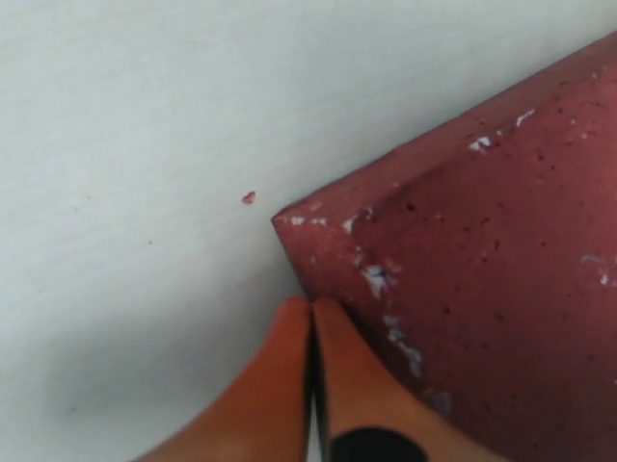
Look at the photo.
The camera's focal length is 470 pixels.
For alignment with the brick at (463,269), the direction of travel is right.
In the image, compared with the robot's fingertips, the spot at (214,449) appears lower.
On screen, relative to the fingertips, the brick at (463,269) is higher.
